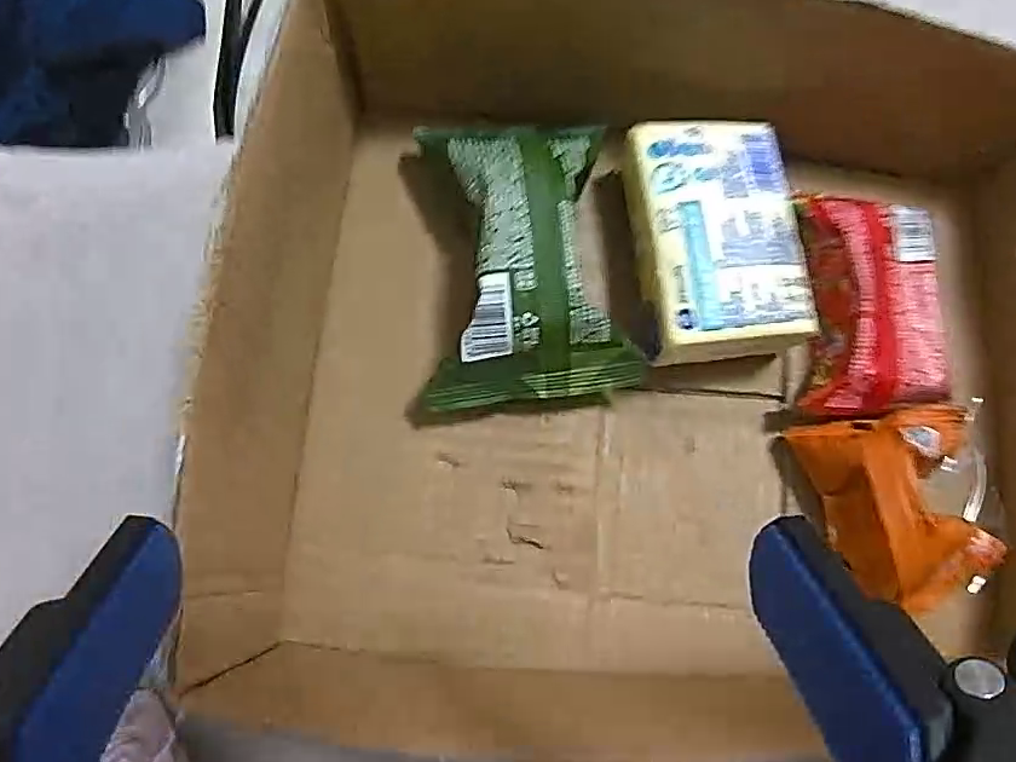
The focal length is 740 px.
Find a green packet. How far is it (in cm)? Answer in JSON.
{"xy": [532, 341], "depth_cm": 27.3}
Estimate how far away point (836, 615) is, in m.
0.080
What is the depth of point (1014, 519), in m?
0.263
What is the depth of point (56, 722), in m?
0.064
